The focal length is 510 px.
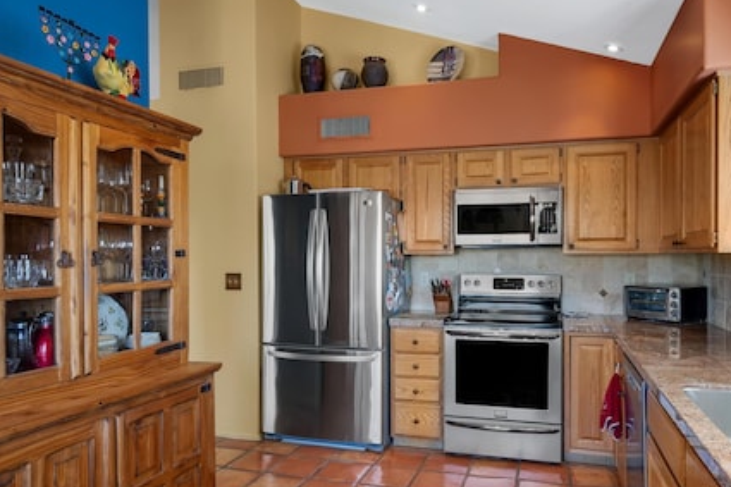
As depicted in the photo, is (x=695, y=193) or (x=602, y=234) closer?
(x=695, y=193)

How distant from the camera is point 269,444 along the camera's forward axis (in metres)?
3.64

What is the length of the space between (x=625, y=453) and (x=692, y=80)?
1819 millimetres

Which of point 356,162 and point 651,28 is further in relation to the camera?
point 356,162

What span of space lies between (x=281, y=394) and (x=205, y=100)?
2.18 m

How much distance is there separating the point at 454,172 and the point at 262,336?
182 cm

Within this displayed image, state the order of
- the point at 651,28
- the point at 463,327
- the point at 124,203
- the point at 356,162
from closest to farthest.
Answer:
1. the point at 124,203
2. the point at 651,28
3. the point at 463,327
4. the point at 356,162

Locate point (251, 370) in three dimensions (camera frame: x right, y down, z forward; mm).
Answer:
(-802, 920, 3733)

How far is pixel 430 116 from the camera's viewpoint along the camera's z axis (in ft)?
12.0

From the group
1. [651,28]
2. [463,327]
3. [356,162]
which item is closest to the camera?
[651,28]

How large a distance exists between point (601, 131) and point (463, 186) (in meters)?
0.99

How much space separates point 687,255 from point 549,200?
1.11m

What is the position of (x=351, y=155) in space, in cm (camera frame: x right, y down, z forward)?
(-9, -66, 391)

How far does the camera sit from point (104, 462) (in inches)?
73.1

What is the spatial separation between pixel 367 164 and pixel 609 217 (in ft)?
5.84

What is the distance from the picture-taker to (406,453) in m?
3.41

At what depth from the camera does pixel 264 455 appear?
136 inches

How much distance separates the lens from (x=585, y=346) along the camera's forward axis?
3.07m

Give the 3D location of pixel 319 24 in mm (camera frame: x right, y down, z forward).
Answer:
(-361, -1778, 4295)

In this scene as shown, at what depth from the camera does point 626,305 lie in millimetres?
3386

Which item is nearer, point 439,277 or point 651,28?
point 651,28

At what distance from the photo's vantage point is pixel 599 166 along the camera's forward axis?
133 inches

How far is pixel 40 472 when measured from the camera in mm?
1641
